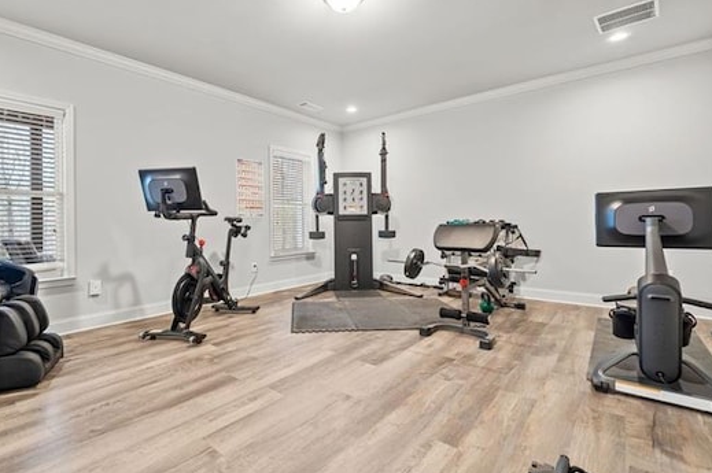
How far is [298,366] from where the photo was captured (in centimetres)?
226

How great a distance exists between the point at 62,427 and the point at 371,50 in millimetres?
3538

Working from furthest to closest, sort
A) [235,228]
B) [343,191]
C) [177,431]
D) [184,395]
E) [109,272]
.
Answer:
[343,191]
[235,228]
[109,272]
[184,395]
[177,431]

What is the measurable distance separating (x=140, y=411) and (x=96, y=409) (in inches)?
9.5

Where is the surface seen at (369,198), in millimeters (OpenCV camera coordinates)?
(150, -535, 4726)

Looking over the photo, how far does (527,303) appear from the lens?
13.9ft

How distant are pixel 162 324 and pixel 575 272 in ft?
14.6

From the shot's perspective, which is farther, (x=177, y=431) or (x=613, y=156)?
(x=613, y=156)

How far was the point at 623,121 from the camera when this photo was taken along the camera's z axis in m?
3.88

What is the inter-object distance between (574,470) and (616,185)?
352cm

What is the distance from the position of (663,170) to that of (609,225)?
2257mm

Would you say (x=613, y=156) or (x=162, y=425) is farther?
(x=613, y=156)

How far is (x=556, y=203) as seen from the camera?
4277 mm

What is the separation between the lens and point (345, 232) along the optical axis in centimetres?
469

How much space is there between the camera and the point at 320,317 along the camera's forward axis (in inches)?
136

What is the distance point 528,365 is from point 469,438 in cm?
104

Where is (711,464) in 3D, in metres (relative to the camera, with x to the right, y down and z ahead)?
(1.33, 0.86, 1.49)

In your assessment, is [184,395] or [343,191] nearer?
[184,395]

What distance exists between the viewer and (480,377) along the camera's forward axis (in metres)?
2.19

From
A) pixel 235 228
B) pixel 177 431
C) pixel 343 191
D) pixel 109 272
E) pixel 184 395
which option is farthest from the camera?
pixel 343 191

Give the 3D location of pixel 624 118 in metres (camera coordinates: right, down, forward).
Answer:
(2.78, -1.25, 3.87)

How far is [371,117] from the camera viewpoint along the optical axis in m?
5.52

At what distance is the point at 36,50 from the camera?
2582 mm
